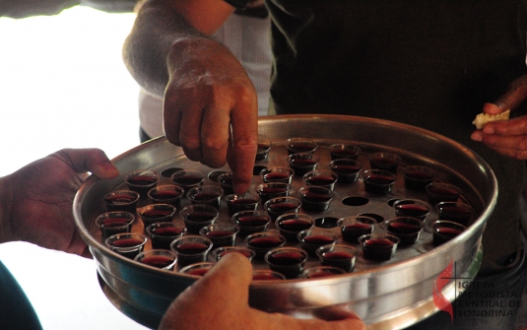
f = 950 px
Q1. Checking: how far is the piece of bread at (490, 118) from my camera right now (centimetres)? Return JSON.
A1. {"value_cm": 93.5}

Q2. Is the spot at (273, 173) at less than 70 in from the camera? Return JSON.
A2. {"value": true}

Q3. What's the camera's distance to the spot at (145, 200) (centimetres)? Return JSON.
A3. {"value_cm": 92.2}

